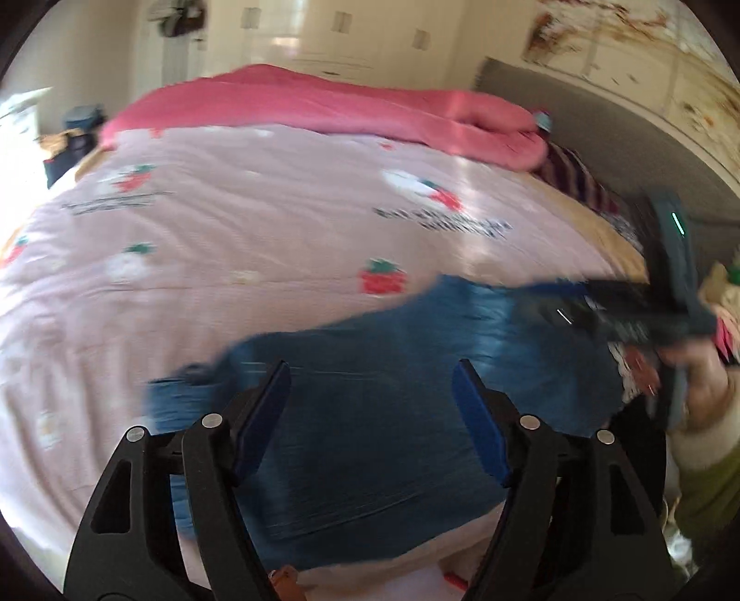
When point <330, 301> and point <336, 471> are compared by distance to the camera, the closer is point <336, 471>.
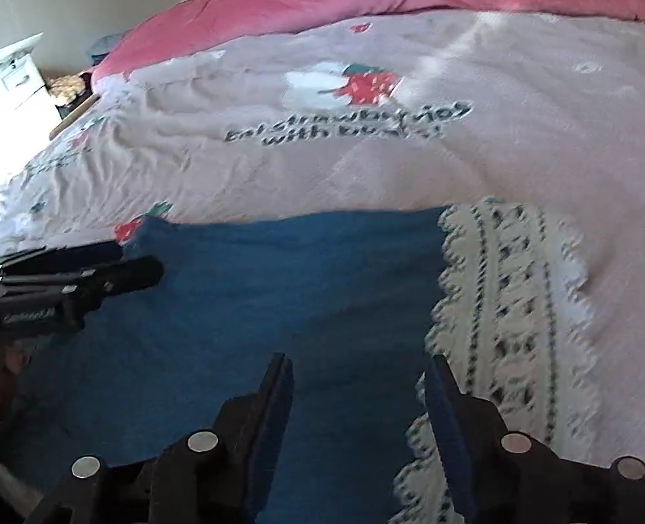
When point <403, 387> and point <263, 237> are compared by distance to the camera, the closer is point <403, 387>.
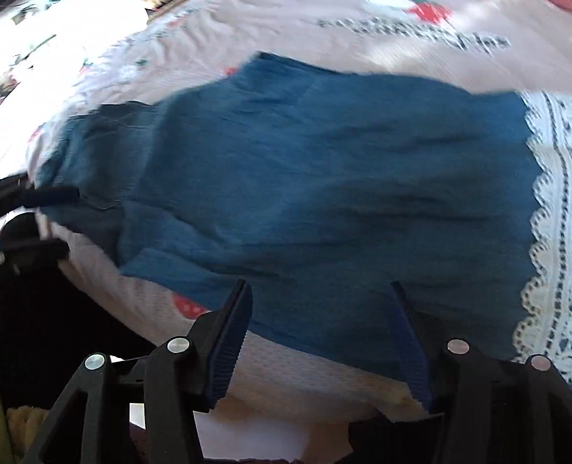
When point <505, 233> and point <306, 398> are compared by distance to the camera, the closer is point <505, 233>.
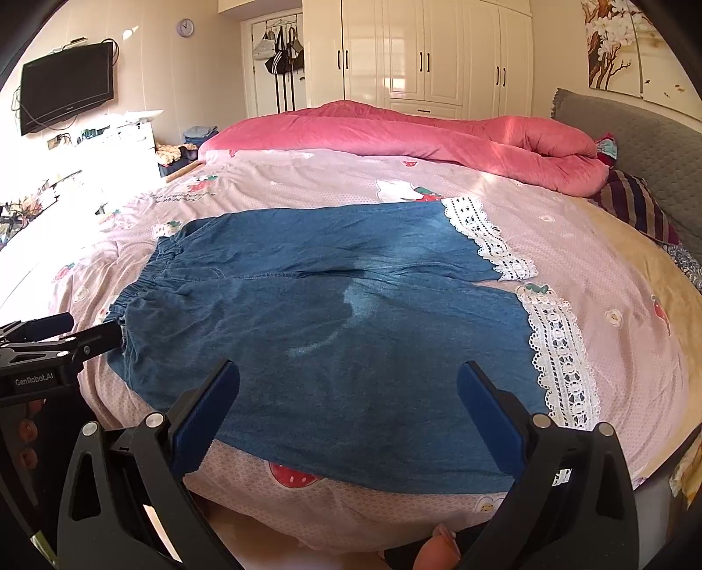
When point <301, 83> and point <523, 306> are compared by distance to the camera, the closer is point <523, 306>.
